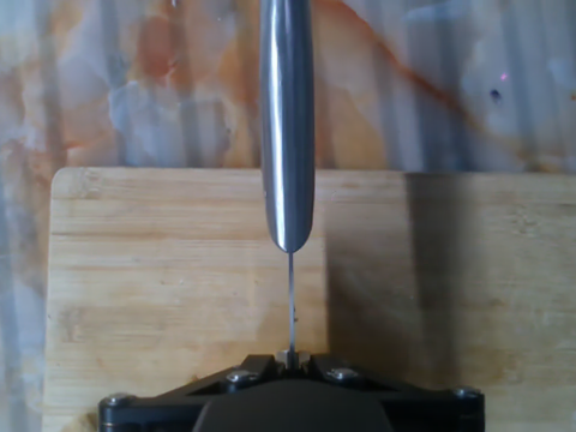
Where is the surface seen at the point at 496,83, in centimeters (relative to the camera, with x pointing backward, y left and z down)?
(-32.1, -12.5, -7.9)

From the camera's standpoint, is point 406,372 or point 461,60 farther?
point 461,60

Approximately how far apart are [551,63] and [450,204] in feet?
0.359

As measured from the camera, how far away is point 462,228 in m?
0.301

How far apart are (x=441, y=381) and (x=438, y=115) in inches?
6.01

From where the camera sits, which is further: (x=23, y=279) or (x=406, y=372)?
(x=23, y=279)

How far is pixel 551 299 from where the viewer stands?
0.976 feet

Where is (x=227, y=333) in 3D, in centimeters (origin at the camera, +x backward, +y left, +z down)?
(-30.2, 3.4, 6.5)

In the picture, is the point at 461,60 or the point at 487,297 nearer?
the point at 487,297

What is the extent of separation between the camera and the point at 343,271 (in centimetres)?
30.2

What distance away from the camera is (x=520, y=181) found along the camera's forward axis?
11.86 inches

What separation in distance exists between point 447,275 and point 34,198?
244 millimetres

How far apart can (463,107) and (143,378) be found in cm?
24.1

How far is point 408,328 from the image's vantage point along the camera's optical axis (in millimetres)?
299

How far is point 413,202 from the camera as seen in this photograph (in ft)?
0.994

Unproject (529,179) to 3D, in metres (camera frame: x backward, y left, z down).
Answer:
(-0.301, -0.136, -0.021)

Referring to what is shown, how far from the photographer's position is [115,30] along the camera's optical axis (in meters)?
0.330

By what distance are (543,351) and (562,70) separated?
0.541ft

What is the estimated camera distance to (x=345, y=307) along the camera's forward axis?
0.301 metres

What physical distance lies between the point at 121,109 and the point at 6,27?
0.285 feet

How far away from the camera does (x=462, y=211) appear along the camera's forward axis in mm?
302
